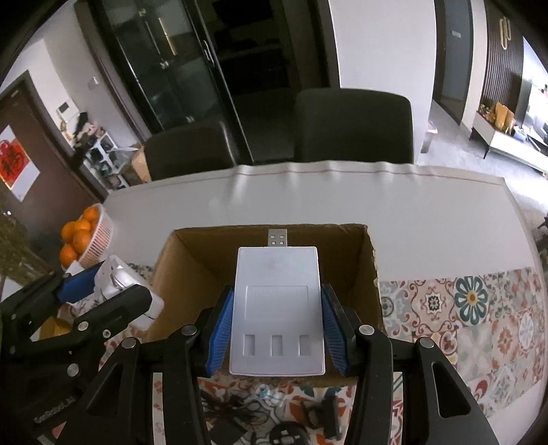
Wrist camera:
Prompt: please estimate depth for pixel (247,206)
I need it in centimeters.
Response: Approx. 45.4 cm

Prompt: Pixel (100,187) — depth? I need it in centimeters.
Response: Approx. 150.7 cm

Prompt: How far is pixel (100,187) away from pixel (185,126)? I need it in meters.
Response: Approx. 1.761 m

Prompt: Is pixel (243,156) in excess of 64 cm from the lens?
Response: Yes

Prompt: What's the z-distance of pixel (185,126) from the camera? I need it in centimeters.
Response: Approx. 54.6 cm

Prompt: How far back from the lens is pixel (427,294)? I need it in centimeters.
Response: Approx. 27.2 cm

